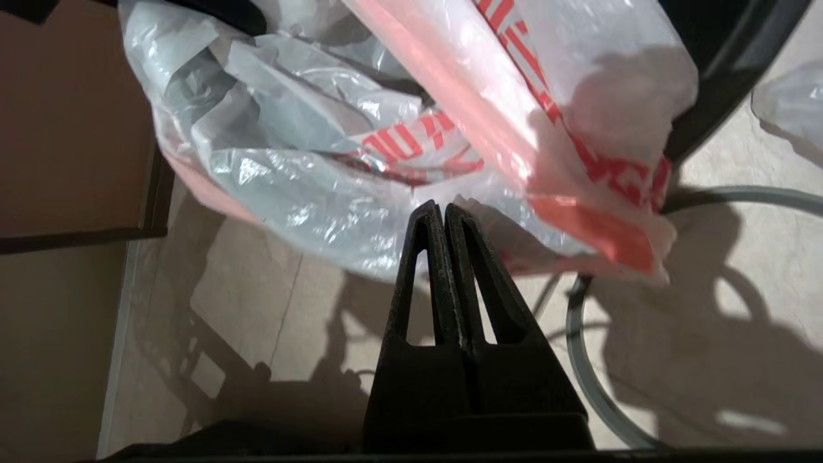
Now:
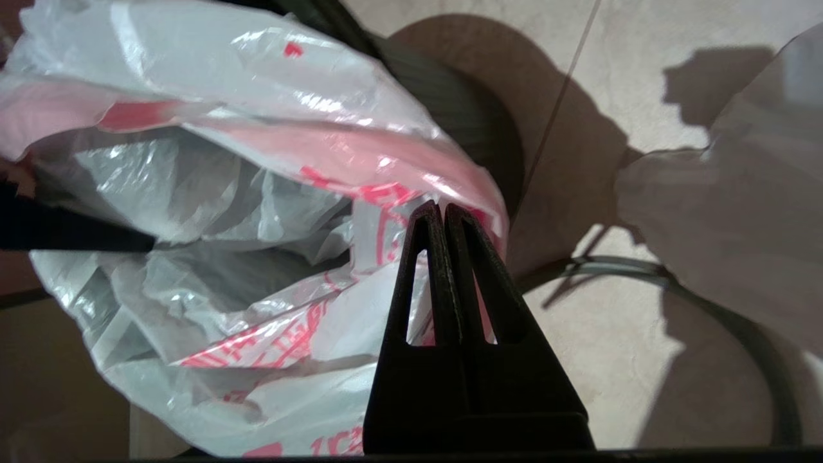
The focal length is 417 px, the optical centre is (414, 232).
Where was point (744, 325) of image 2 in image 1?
out of view
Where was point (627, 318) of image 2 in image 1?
[756, 254]
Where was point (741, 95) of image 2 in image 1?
out of view
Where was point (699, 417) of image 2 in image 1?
out of view
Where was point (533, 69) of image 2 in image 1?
out of view
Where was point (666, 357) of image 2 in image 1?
[802, 295]
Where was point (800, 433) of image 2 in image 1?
out of view
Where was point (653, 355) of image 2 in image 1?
[786, 294]
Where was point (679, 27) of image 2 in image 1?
out of view
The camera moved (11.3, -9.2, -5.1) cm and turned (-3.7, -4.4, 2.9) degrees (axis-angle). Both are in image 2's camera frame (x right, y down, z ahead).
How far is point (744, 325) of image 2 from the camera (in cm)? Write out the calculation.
Match in image 1: out of view, so can't triangulate
Depth by eye ~ 31.8 cm
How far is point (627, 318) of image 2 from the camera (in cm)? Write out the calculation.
Match in image 1: (756, 254)
Lens distortion: small
Corrected for the turn = (756, 254) rotated by (3.7, 4.4, -2.9) degrees = (813, 208)
Parallax in x = 813 - 627 = 186 px
Pixels from centre = 813 - 414 = 399 px
Depth = (focal length * move right - pixels from centre * move ahead) / parallax = (417 * 11.3 - 399 * (-5.1)) / 186 = (4712.1 - (-2034.9)) / 186 = 6747 / 186 = 36.3 cm
